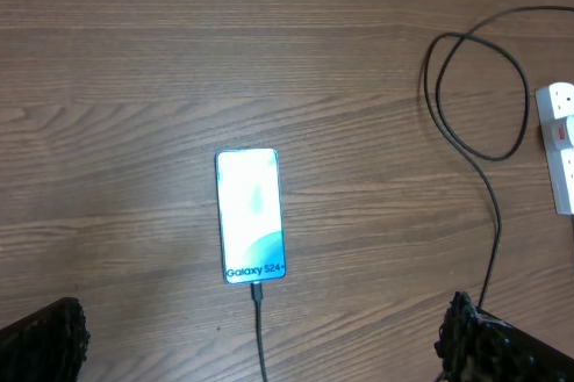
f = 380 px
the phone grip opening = 73 mm.
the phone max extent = 158 mm.
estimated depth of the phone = 456 mm.
